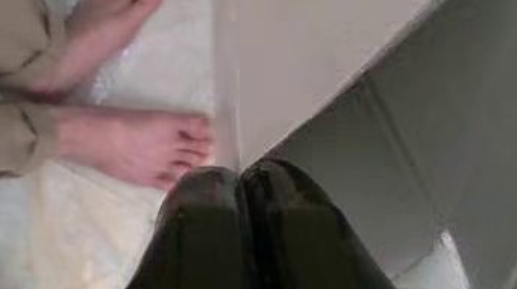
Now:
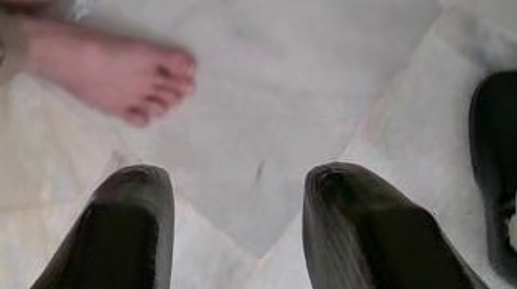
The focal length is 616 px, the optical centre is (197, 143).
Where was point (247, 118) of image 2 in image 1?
hidden
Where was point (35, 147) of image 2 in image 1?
[72, 229]
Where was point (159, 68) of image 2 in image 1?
[181, 134]
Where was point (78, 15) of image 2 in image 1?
[97, 99]
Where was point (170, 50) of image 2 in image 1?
[187, 116]
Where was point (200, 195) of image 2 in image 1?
hidden
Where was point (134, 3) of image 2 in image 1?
[147, 80]
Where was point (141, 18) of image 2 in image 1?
[156, 92]
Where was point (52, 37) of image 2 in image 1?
[78, 119]
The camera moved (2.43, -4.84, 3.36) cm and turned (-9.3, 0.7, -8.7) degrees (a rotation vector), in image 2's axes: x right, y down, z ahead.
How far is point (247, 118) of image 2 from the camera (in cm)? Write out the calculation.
In image 1: hidden, so can't triangulate
Estimated depth ≈ 65.9 cm
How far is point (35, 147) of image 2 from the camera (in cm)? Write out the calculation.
In image 1: (72, 229)
Lens distortion: small
Corrected for the turn = (72, 229) rotated by (9.3, -0.7, 8.7) degrees = (61, 109)
Parallax in y = 109 - 147 = -38 px
Pixels from centre = 109 - 143 = -34 px
Depth = (focal length × move down - pixels from centre × move ahead) / parallax = (616 × (-4.84) - (-34) × 3.36) / (-38) = (-2981.44 - (-114.24)) / (-38) = -2867.2 / (-38) = 75.5 cm
